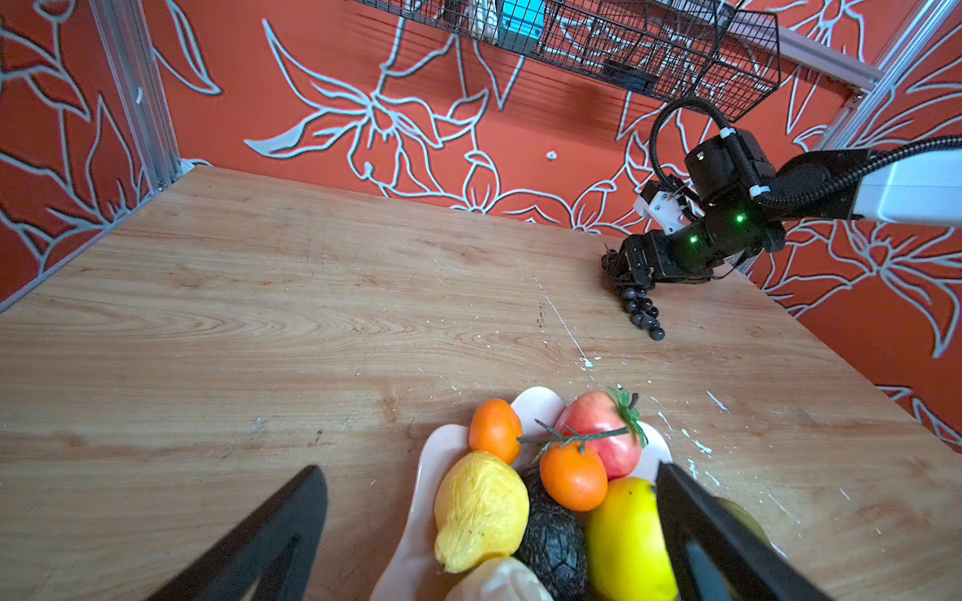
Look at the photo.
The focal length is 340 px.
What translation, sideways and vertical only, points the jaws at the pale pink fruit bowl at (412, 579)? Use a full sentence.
Before approaching the pale pink fruit bowl, the arm must first move 0.041 m to the left and 0.127 m down.
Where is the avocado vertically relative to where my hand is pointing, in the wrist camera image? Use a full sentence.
Relative to where the jaws point in the wrist view, the avocado is 0.135 m down.
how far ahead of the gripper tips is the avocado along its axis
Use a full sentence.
Depth-wise, along the approach, the avocado lies in front of the fingers by 0.053 m.
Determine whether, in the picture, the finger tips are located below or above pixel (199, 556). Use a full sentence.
In the picture, the finger tips are above pixel (199, 556).
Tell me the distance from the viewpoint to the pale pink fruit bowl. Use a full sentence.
The depth of the pale pink fruit bowl is 0.184 m.
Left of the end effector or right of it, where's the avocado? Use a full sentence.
To reach the avocado, the hand has to go right.
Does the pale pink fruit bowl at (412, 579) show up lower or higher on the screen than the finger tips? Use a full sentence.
The pale pink fruit bowl at (412, 579) is lower in the image.
